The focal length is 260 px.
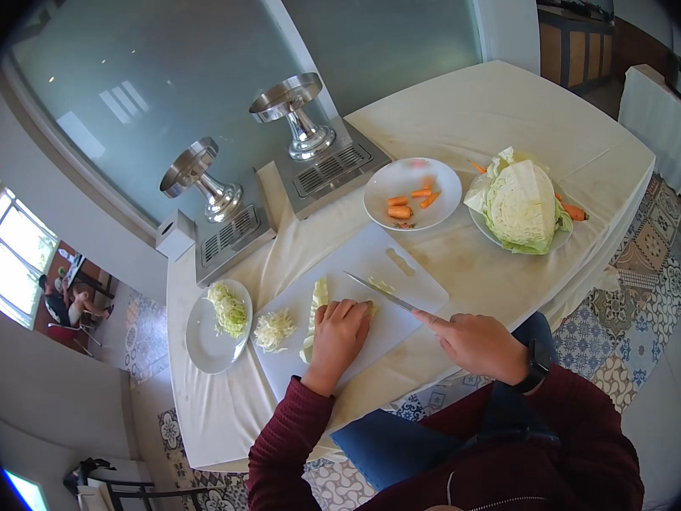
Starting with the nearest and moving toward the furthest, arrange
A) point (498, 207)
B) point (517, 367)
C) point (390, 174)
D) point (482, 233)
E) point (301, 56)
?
point (517, 367) < point (498, 207) < point (482, 233) < point (390, 174) < point (301, 56)

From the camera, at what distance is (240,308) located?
20.88 inches

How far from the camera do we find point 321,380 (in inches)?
13.83

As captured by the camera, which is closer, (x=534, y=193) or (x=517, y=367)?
(x=517, y=367)

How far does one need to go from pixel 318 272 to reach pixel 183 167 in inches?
21.54

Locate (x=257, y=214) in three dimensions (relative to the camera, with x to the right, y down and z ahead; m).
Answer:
(-0.215, -0.106, 0.648)

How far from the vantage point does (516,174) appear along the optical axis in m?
0.34

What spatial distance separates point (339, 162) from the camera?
2.104 ft

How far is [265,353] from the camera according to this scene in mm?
469

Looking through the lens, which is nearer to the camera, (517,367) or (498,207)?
(517,367)

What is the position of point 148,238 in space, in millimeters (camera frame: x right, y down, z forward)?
(-725, -69, 793)

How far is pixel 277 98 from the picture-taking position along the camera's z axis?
24.95 inches

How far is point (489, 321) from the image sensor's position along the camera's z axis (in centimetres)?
28.4

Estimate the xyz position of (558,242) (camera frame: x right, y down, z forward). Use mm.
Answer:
(387, -26, 346)

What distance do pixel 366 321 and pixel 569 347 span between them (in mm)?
1043

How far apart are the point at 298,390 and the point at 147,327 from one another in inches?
95.04

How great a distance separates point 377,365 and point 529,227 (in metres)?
0.33

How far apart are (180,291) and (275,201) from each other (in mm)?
419

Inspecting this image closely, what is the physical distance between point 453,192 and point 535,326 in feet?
1.24

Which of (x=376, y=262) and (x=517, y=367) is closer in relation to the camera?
(x=517, y=367)

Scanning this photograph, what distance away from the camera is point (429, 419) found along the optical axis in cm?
51.1

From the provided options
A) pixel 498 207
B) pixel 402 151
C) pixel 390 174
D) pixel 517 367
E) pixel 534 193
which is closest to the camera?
pixel 517 367

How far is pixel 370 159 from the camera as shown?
0.61 meters
